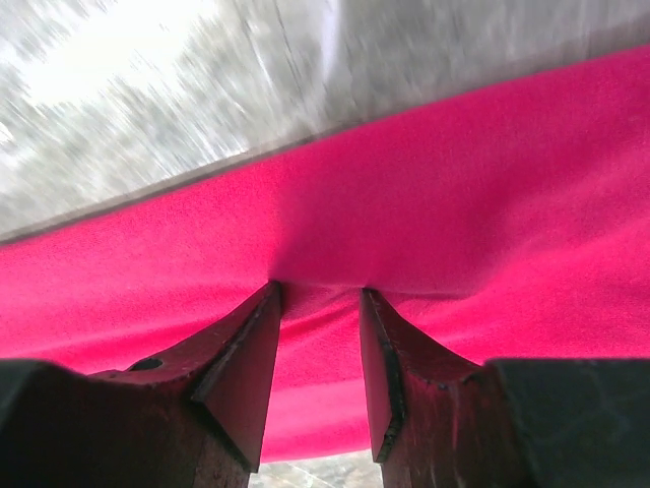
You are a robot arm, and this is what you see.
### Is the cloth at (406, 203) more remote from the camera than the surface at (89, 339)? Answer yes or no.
No.

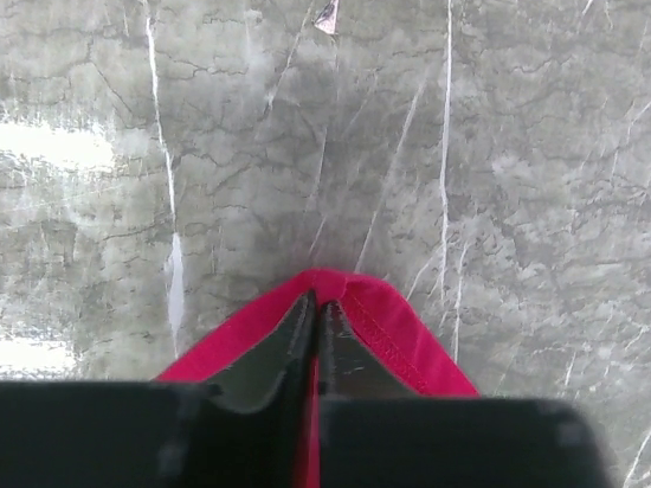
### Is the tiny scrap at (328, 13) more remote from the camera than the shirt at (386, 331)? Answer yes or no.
No.

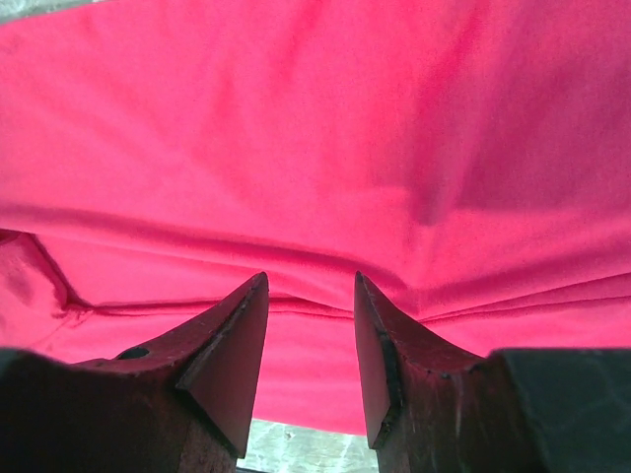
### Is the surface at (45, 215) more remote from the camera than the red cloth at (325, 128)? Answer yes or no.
Yes.

